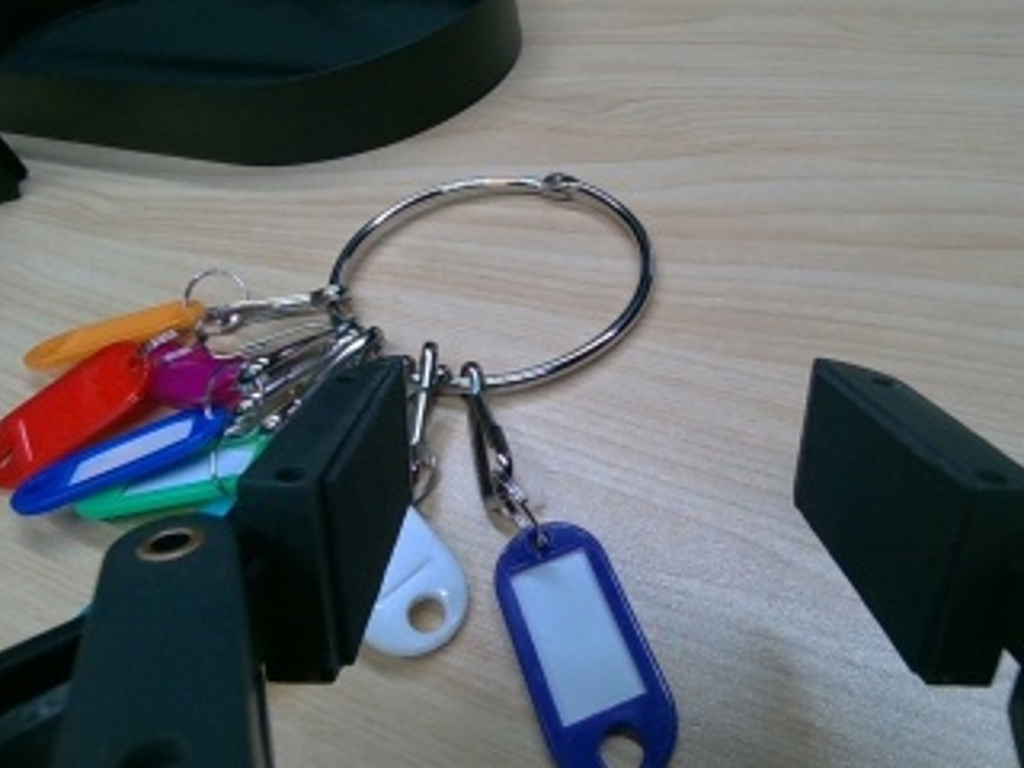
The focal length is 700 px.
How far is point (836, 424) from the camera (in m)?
0.09
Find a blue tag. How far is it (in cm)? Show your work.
Pixel: (577, 641)
Edges: (524, 672), (642, 631)
Size in the image = √((642 − 524)² + (672 − 631)²) = 125 px
True size ≈ 2.1 cm
Depth = focal length × true size ÷ size in the image = 700 × 2.1 ÷ 125 = 11.8 cm
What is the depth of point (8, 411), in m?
0.18
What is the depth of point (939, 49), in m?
0.24
